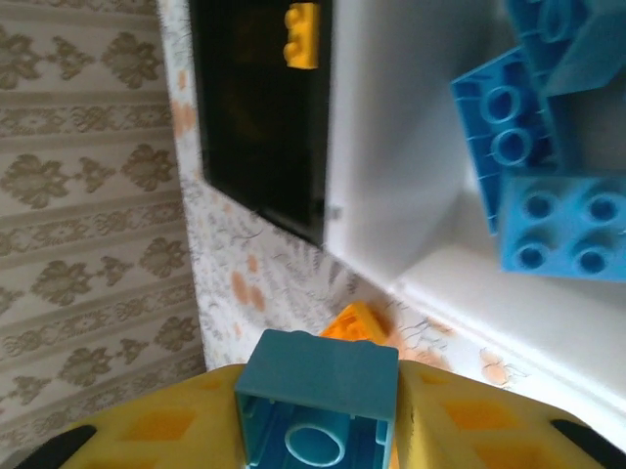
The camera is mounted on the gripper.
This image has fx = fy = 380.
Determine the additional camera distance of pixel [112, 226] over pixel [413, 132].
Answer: Pixel [112, 226] is farther by 394 mm.
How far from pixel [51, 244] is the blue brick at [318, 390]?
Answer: The distance is about 547 mm.
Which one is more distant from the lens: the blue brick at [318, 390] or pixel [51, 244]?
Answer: I'd go with pixel [51, 244].
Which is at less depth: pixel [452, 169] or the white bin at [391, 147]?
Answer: the white bin at [391, 147]
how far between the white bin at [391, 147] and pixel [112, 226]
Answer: approx 509 mm
